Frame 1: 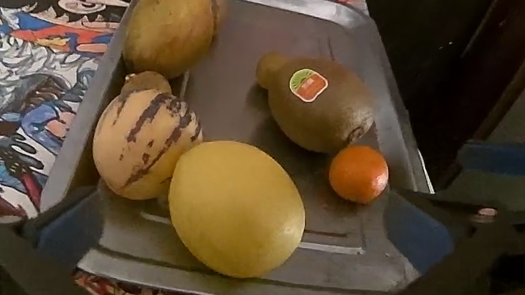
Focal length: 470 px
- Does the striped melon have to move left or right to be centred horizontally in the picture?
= right
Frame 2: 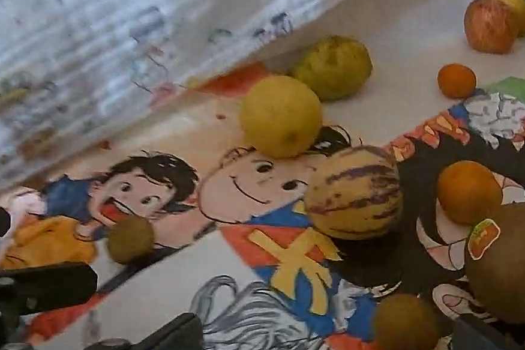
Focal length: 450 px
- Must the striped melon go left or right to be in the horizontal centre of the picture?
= left
